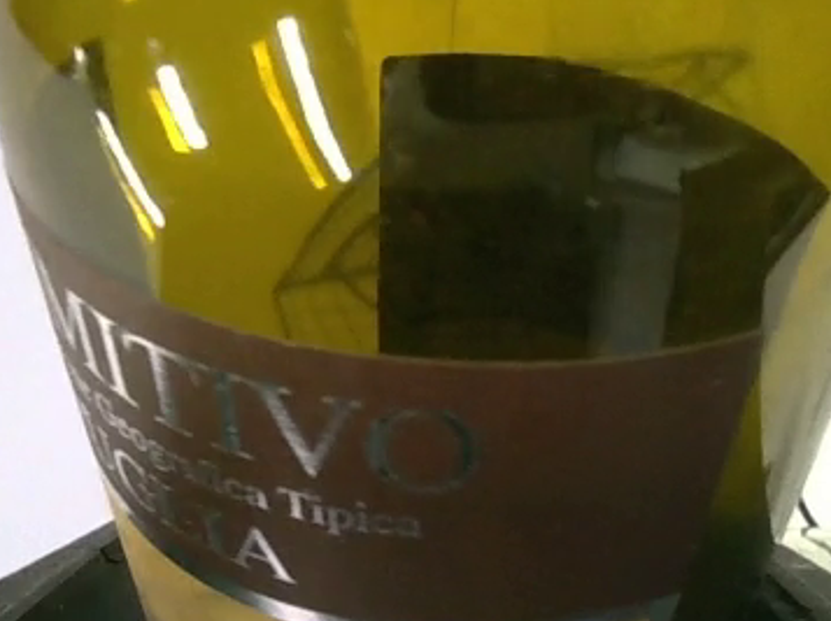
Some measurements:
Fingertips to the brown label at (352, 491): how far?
3.3 inches
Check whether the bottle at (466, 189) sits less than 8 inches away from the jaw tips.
Yes
